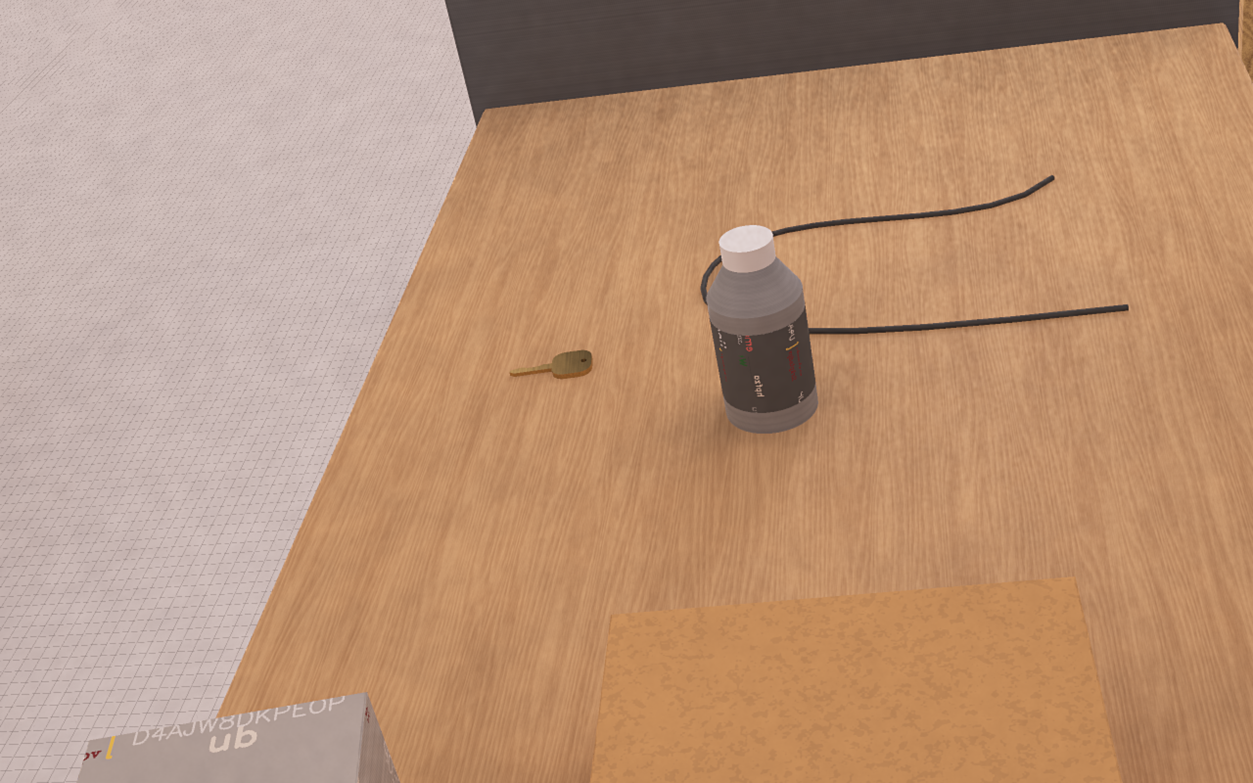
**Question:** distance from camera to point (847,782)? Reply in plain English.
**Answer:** Point (847,782) lies at roughly 24.1 in from the camera.

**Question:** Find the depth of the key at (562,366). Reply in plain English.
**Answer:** The key at (562,366) lies at roughly 40.8 in from the camera.

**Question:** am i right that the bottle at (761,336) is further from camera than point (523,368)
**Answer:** No.

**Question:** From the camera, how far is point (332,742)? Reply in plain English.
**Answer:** The camera is separated from point (332,742) by 26.7 in.

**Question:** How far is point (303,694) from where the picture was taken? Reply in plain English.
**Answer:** The camera's distance to point (303,694) comes out to 32.6 in.

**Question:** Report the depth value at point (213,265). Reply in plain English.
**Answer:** The estimated depth of point (213,265) from the camera is 119.1 in.

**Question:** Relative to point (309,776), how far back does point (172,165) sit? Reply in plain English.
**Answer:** The range offset of point (172,165) beyond point (309,776) is 109.9 in.

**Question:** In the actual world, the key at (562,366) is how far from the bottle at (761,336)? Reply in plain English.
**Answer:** The 3D distance between the key at (562,366) and the bottle at (761,336) comes to 6.9 in.

